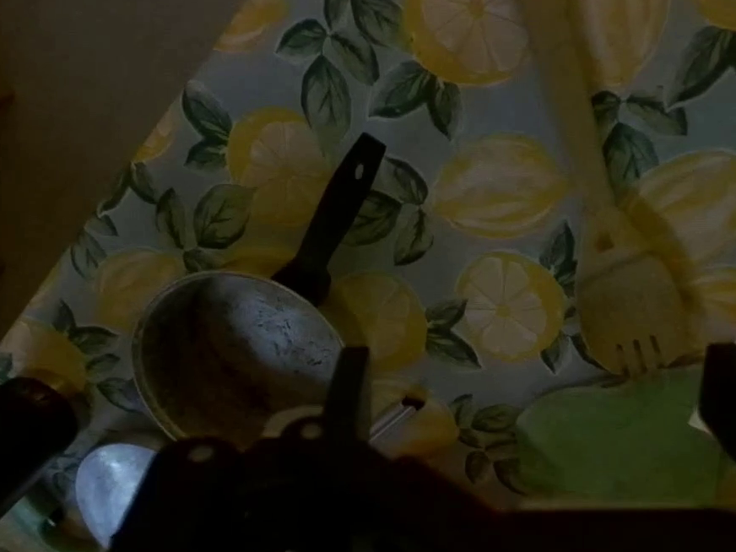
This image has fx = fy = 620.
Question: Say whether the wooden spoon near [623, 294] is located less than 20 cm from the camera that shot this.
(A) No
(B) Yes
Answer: A

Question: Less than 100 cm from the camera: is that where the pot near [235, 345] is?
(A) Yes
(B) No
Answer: A

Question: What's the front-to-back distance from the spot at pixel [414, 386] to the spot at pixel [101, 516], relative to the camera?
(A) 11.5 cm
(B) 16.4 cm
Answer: A

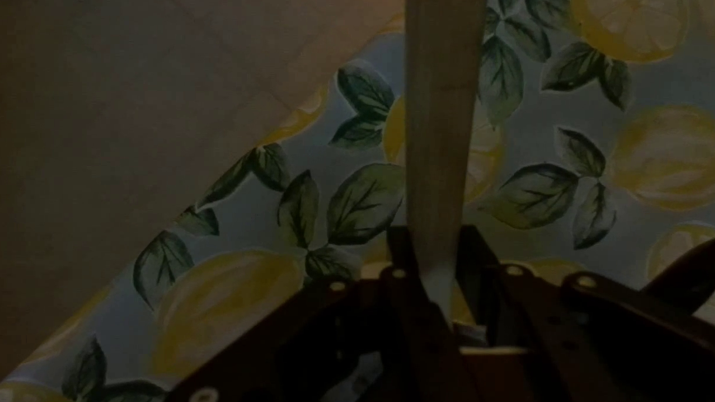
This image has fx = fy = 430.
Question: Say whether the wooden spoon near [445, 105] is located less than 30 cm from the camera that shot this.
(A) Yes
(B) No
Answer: A

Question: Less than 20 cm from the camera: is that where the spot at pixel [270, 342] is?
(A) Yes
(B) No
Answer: A

